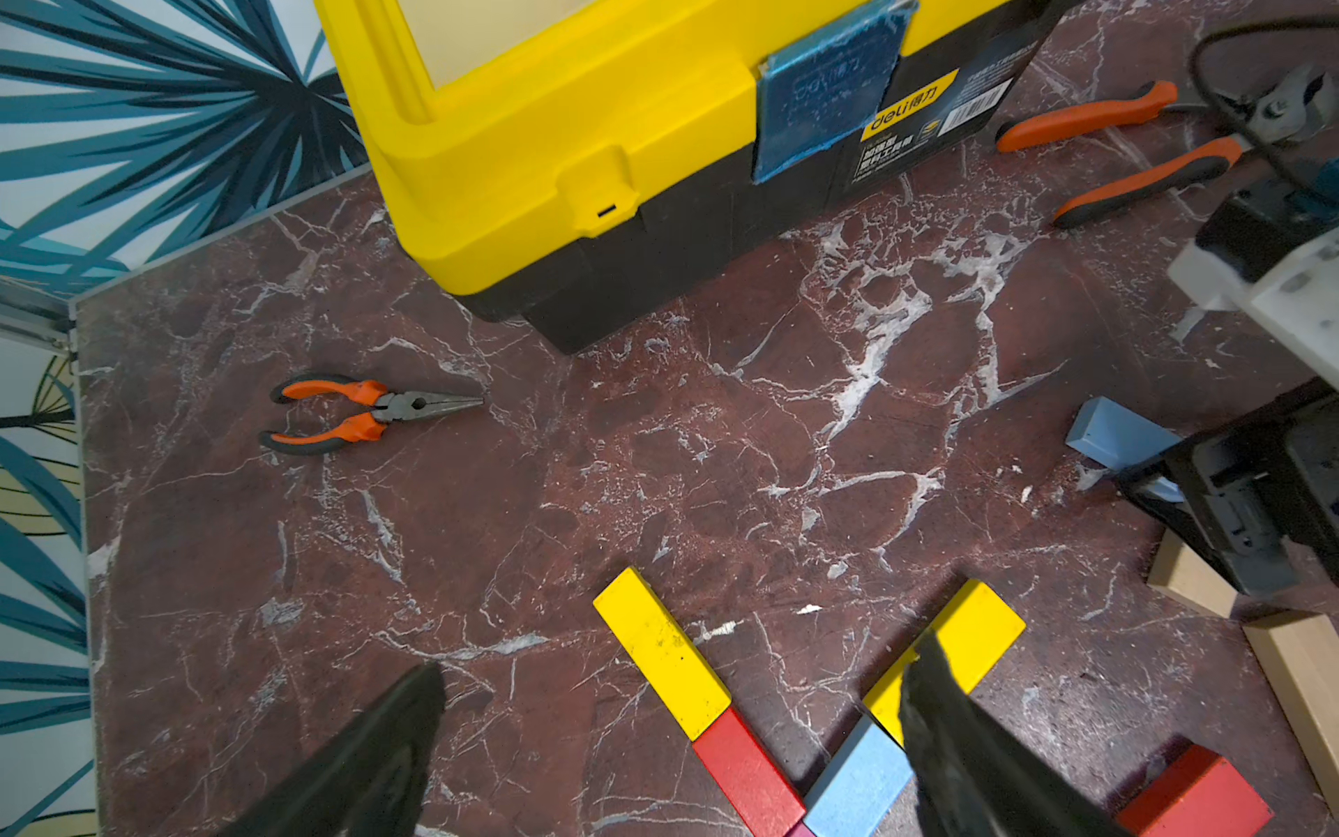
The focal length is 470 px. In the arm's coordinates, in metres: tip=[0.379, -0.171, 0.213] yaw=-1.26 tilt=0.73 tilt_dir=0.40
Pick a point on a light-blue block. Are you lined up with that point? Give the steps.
Light-blue block: at (867, 774)
Going straight down, the gripper lands at: (696, 593)
Error right in the image: about 0.088 m
Error up in the image: about -0.083 m
Image right, in the arm's axes = (cos(yaw), sin(yaw)) = (cos(-1.26), sin(-1.26)) = (0.306, -0.952)
Image up, in the arm's axes = (-sin(yaw), cos(yaw)) = (0.952, 0.306)
Move = error right * image right + error up * image up = 0.088 * (0.306, -0.952) + (-0.083) * (0.952, 0.306) = (-0.052, -0.109) m
Target = tip + move = (0.379, -0.171) + (-0.052, -0.109) = (0.327, -0.280) m
Length of the move = sqrt((-0.052)^2 + (-0.109)^2) = 0.121 m
Lined up (within 0.02 m)? 0.121 >= 0.02, so no
